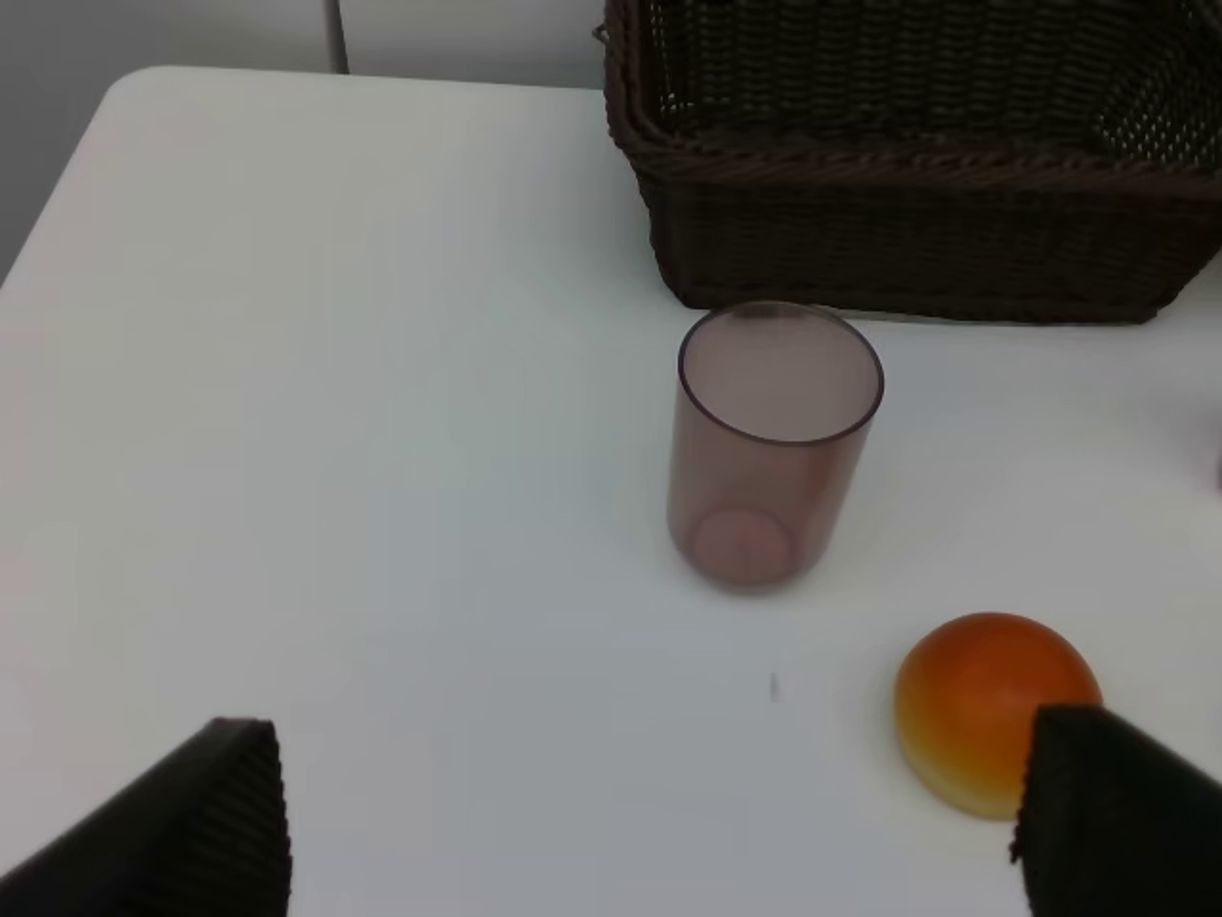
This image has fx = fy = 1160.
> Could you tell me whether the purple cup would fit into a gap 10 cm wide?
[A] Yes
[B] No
[A]
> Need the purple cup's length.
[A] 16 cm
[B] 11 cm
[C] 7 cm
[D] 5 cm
[B]
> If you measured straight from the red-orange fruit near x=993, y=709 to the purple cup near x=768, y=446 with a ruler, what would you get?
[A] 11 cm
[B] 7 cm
[A]
